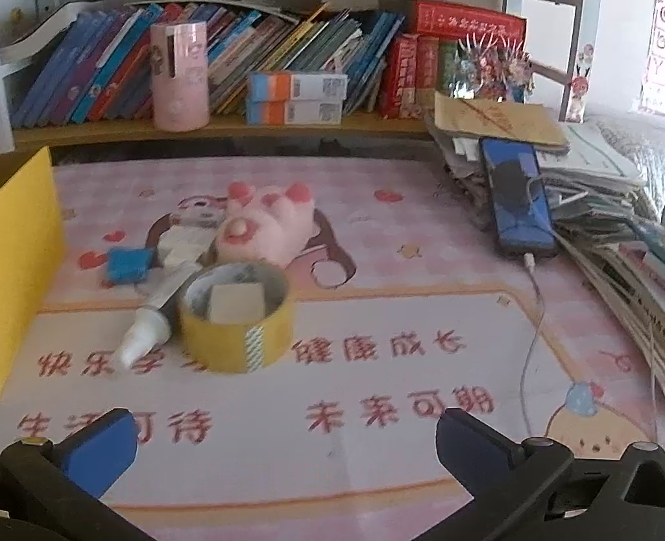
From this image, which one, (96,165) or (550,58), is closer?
(96,165)

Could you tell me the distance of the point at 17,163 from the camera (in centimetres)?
38.4

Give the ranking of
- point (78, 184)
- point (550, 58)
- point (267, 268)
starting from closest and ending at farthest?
point (267, 268), point (78, 184), point (550, 58)

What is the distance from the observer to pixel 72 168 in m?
0.65

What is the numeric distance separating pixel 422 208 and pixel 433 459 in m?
0.37

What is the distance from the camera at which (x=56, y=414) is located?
281 millimetres

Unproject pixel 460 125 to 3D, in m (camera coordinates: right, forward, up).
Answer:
(0.168, 0.595, 0.188)

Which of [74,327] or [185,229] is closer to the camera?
[74,327]

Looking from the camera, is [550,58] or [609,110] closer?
[550,58]

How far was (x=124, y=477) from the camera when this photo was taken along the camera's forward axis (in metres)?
0.25

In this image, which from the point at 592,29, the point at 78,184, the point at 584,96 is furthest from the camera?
the point at 584,96

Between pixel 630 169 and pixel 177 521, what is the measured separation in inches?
26.74

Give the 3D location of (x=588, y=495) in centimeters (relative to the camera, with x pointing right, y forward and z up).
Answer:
(5.1, 7.8, -4.3)

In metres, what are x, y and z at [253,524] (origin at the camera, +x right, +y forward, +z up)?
(-0.041, 0.238, -0.140)

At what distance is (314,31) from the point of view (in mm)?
704

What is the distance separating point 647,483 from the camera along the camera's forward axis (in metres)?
0.07

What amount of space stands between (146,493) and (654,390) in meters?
0.41

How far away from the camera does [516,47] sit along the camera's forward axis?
30.02 inches

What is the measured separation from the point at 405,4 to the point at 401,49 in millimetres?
113

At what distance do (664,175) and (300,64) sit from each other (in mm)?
805

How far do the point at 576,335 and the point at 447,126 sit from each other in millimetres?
315

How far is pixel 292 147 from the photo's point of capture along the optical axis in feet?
2.85

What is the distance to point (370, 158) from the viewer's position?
28.85 inches
